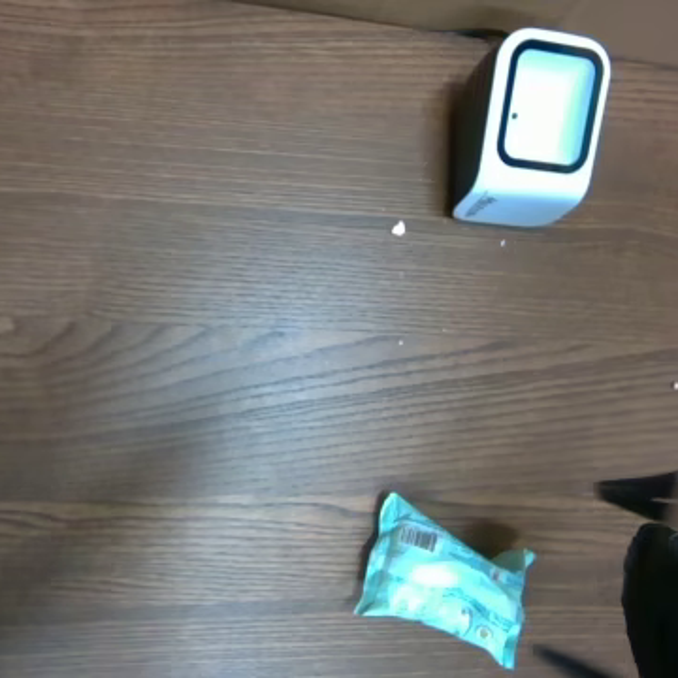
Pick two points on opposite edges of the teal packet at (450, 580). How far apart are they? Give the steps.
True size ≈ 11.2 cm
Opposite edges: (371, 552), (521, 606)
Size in pixels = sqrt((521 - 371)^2 + (606 - 552)^2) = 159 px
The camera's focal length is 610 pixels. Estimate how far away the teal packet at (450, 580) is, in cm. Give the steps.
Distance from the camera = focal length * true size / size in pixels = 610 * 11.2 / 159 = 43.0 cm
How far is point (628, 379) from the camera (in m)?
0.511
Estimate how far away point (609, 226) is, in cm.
52.2
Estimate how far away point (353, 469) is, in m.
0.455
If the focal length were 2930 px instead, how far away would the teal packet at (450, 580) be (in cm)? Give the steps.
Distance from the camera = focal length * true size / size in pixels = 2930 * 11.2 / 159 = 206.4 cm
